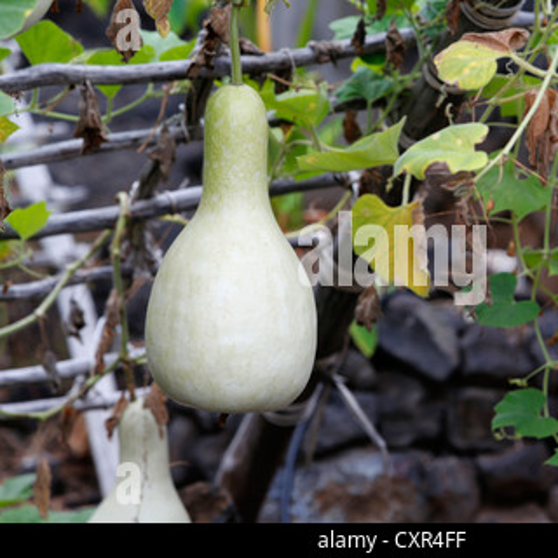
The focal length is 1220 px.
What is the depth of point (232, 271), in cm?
108.5
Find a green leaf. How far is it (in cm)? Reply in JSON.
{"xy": [356, 154], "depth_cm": 110.4}
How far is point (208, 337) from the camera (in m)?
1.07
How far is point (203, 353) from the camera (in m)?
1.07
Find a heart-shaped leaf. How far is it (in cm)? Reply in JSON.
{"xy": [391, 241], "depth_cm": 107.8}
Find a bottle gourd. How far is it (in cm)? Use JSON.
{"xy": [232, 279], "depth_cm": 108.2}
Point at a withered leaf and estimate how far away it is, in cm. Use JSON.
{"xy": [543, 131], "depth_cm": 106.0}
